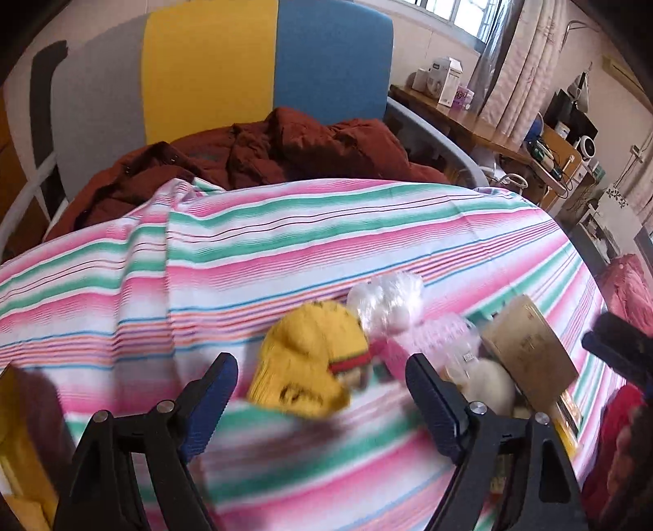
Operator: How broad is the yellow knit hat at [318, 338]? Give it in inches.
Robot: Roughly 2.0 inches
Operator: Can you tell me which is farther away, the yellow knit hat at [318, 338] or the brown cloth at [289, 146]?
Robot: The brown cloth
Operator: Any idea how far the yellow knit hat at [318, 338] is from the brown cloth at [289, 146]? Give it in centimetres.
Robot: Roughly 41.9 centimetres
